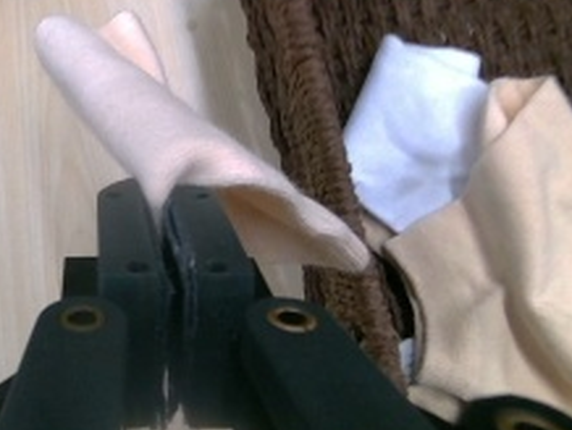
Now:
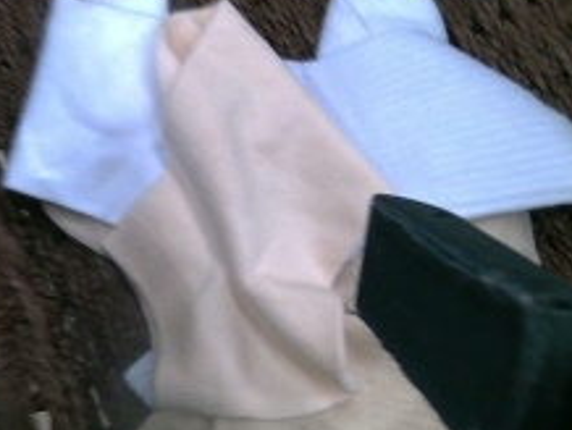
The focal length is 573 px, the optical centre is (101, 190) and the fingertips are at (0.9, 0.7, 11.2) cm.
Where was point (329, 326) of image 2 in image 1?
out of view
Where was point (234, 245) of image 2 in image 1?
[527, 272]
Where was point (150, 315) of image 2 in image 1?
[420, 310]
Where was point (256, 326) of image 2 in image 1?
[520, 341]
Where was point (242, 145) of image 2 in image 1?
[548, 197]
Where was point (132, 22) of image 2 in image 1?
[453, 75]
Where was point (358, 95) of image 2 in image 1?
out of view
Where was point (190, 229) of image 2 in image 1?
[472, 251]
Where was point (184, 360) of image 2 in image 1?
[454, 351]
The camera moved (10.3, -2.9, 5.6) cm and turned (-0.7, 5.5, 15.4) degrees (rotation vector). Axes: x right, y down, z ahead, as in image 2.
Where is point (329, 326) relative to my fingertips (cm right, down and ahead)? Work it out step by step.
Match in image 1: out of view, so can't triangulate
Depth ~ 16.4 cm
Right of the camera = (x - centre x) * depth / focal length = (329 - 101) * 16.4 / 573 = 6.5 cm
Down from the camera = (y - centre y) * depth / focal length = (326 - 190) * 16.4 / 573 = 3.9 cm
Offset = (right, down, depth) - fingertips = (6.5, 3.9, 16.4) - (0.9, 0.7, 11.2) = (5.6, 3.2, 5.2) cm
Is that point where the fingertips would close? no
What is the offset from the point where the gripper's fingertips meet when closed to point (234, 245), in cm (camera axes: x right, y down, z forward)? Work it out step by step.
Match in image 1: (527, 272)
Lens distortion: small
Without the rotation = (527, 272) rotated by (0.7, -5.5, -15.4) degrees = (452, 158)
Disparity in x = 452 - 234 = 218 px
Pixels from centre = 452 - 101 = 351 px
Depth = (focal length * move right - pixels from centre * move ahead) / disparity = (573 * 10.3 - 351 * 5.6) / 218 = (5901.9 - 1965.6) / 218 = 3936.3 / 218 = 18.1 cm
Right of the camera = (x - centre x) * depth / focal length = (234 - 101) * 18.1 / 573 = 4.2 cm
Down from the camera = (y - centre y) * depth / focal length = (245 - 190) * 18.1 / 573 = 1.7 cm
Offset = (right, down, depth) - fingertips = (4.2, 1.7, 18.1) - (0.9, 0.7, 11.2) = (3.3, 1.0, 6.9) cm
Is that point where the fingertips would close? no
